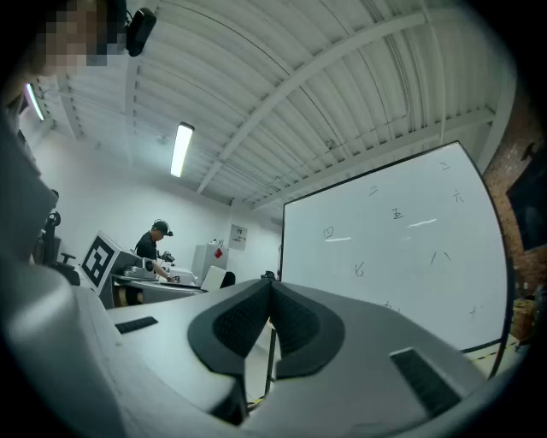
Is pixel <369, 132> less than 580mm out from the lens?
no
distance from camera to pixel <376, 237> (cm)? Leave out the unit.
49.0
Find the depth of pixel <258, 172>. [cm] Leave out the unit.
232.6
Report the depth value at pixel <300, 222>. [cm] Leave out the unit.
83.8
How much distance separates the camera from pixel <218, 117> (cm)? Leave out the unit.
134.7
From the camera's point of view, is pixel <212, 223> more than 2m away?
yes
